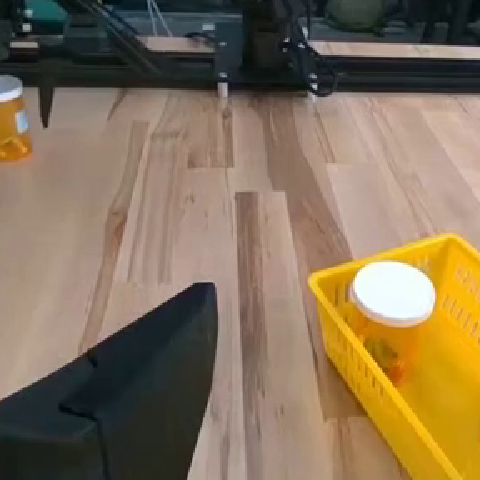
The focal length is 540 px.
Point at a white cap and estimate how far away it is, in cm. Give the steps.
Pixel: (392, 290)
Opposite edges: (350, 294), (435, 294)
Apparent size = 435 - 350 = 85 px
True size ≈ 4.6 cm
Distance from the camera = focal length · true size / apparent size = 540 · 4.6 / 85 = 29.2 cm
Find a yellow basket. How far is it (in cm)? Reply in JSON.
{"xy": [429, 445], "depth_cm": 23.7}
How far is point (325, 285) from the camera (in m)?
0.32
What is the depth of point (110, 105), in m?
0.60
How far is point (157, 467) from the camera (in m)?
0.08
